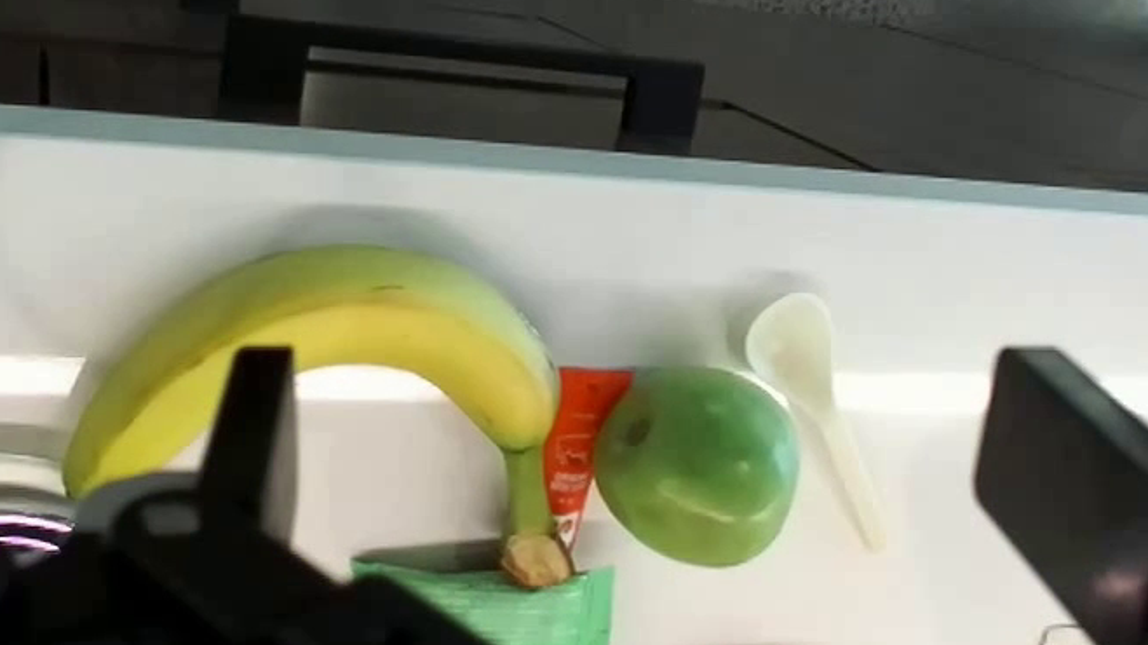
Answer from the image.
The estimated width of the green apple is 0.071 metres.
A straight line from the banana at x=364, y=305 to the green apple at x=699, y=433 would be 0.135 metres long.
